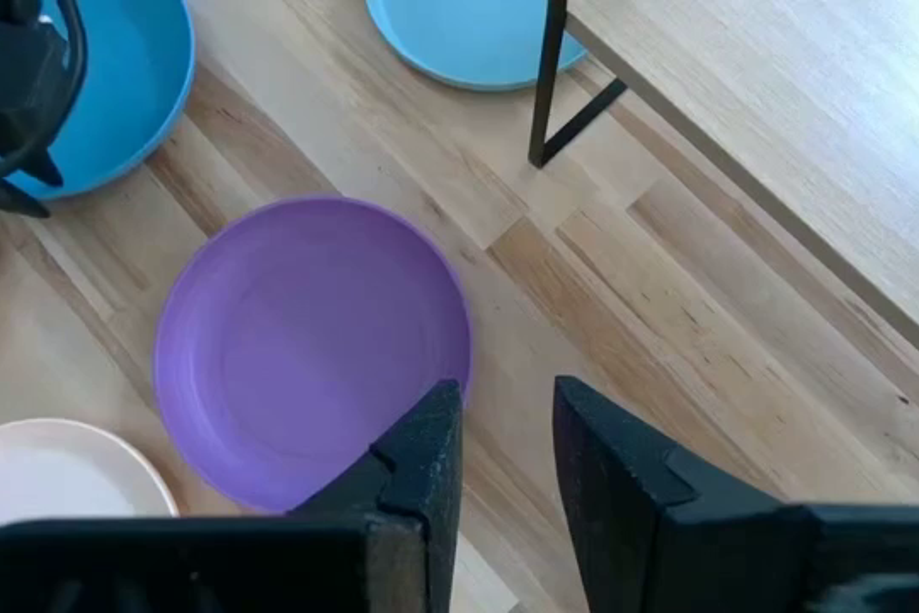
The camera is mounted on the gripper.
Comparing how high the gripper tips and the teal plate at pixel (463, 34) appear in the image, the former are lower.
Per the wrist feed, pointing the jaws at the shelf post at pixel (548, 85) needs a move up.
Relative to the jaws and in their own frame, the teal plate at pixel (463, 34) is 6 mm left, 101 mm up and 349 mm forward.
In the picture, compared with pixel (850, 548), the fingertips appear higher.
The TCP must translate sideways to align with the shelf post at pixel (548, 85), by 38 mm right.
